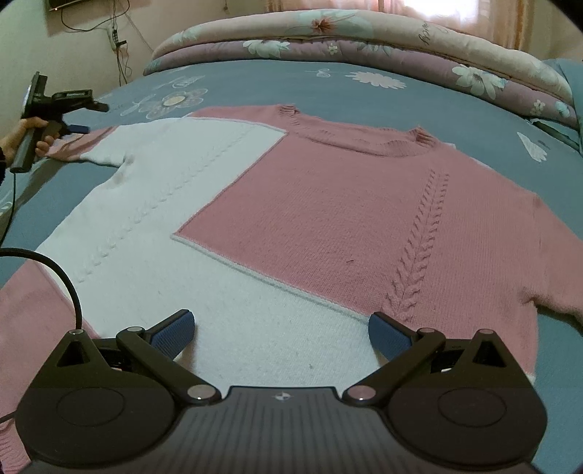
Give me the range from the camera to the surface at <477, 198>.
20.7 cm
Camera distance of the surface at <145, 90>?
65.1 cm
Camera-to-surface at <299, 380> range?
12.7 cm
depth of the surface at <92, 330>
14.7 cm
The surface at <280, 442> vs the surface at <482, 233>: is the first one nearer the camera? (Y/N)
Y
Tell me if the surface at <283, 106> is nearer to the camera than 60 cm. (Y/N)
Y
